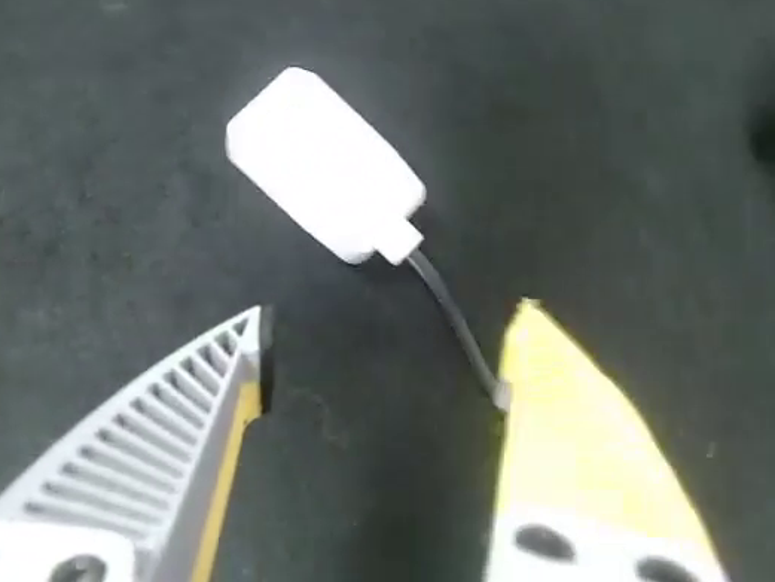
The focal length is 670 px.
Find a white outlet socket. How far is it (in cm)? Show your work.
Position in the image: (326, 186)
Endpoints: (253, 98), (413, 249)
Size in the image = √((413 - 253)² + (249 - 98)²) = 220 px
Actual size ≈ 6.1 cm
Depth = focal length × actual size / size in the image = 670 × 6.1 / 220 = 18.6 cm
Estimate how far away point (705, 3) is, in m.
0.235
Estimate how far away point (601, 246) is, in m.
0.208
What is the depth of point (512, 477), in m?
0.085
